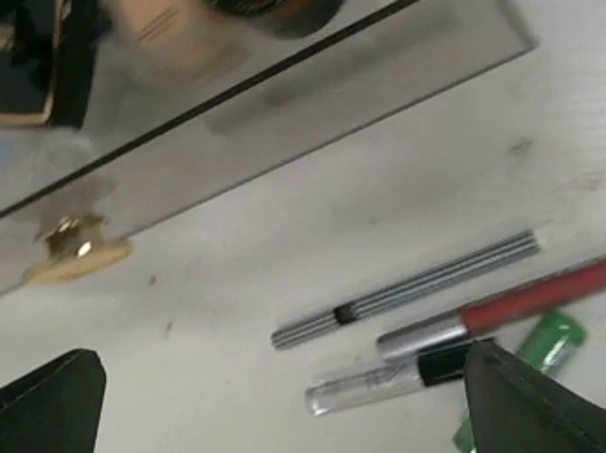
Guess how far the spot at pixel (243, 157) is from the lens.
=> 23.5 cm
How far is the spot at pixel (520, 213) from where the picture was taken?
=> 29.3 cm
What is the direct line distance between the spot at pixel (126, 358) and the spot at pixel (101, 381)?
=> 24.6 cm
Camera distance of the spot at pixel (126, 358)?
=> 38.5 cm
